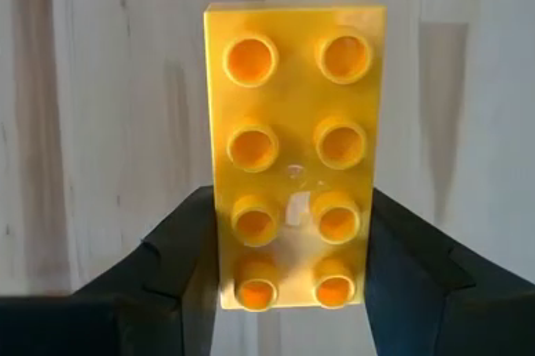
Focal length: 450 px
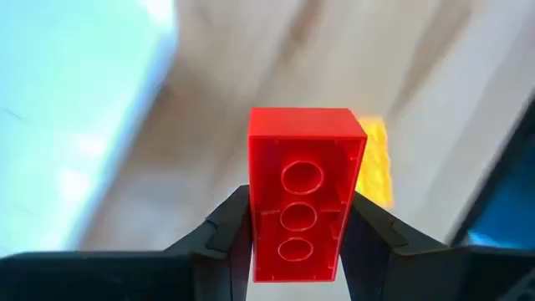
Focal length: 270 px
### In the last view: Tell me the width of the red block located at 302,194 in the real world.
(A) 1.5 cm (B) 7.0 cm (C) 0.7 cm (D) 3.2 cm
D

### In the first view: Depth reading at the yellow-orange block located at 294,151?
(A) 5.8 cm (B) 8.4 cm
B

